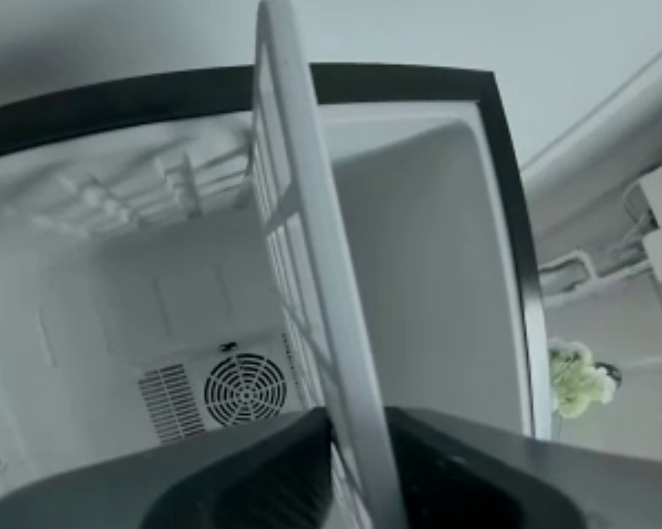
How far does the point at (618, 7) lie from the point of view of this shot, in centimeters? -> I'd estimate 40.8 centimeters.
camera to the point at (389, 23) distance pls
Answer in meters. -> 0.406 meters from the camera.
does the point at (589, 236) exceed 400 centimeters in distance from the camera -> Nope.
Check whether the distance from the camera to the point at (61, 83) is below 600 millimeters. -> Yep.
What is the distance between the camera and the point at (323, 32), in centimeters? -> It's 39.7 centimeters away.
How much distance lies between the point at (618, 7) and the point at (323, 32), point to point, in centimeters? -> About 59.0 centimeters apart.
